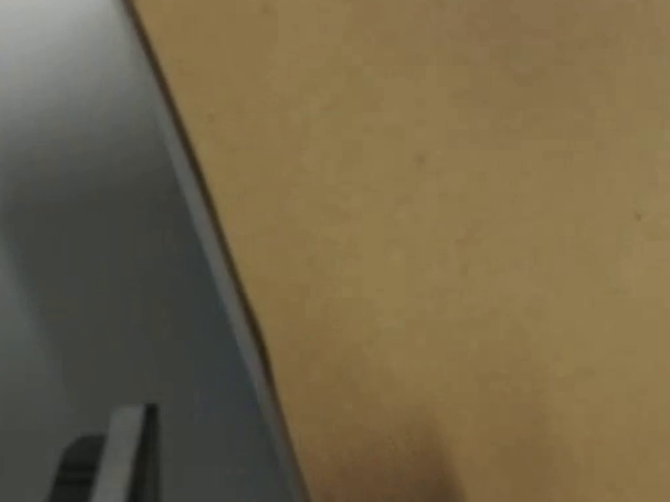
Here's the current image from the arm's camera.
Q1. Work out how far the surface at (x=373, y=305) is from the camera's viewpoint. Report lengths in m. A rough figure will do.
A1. 0.17 meters

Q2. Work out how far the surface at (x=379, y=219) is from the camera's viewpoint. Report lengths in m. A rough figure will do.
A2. 0.17 meters

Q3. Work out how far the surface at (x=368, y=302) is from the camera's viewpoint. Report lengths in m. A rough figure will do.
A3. 0.17 meters

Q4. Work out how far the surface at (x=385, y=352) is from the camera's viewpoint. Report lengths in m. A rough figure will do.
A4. 0.17 meters

